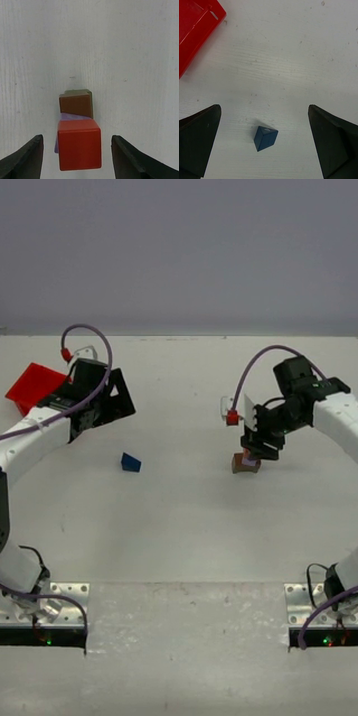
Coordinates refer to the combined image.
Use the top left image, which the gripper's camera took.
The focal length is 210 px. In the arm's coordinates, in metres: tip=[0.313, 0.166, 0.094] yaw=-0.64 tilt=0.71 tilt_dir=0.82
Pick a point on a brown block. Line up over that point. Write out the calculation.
Brown block: pixel (76, 105)
Spot straight below the gripper: (79, 134)
Error right in the picture: about 0.003 m
Error up in the picture: about 0.013 m
Picture right, in the arm's axes = (cos(yaw), sin(yaw)) = (cos(-0.64), sin(-0.64)) = (0.802, -0.597)
Picture up, in the arm's axes = (-sin(yaw), cos(yaw)) = (0.597, 0.802)
Move = error right * picture right + error up * picture up = 0.003 * (0.802, -0.597) + 0.013 * (0.597, 0.802) = (0.010, 0.009) m
Target = tip + move = (0.313, 0.166) + (0.010, 0.009) = (0.323, 0.175) m
Length of the move = sqrt(0.010^2 + 0.009^2) = 0.013 m
Lined up before the move (within 0.02 m)? 0.013 < 0.02, so yes
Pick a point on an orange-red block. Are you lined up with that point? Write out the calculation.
Orange-red block: pixel (79, 149)
Spot straight below the gripper: (79, 134)
Error right in the picture: about -0.001 m
Error up in the picture: about -0.007 m
Picture right, in the arm's axes = (cos(yaw), sin(yaw)) = (cos(-0.64), sin(-0.64)) = (0.802, -0.597)
Picture up, in the arm's axes = (-sin(yaw), cos(yaw)) = (0.597, 0.802)
Move = error right * picture right + error up * picture up = -0.001 * (0.802, -0.597) + (-0.007) * (0.597, 0.802) = (-0.005, -0.005) m
Target = tip + move = (0.313, 0.166) + (-0.005, -0.005) = (0.308, 0.161) m
Length of the move = sqrt((-0.005)^2 + (-0.005)^2) = 0.007 m
Lined up (within 0.02 m)? 0.007 < 0.02, so yes
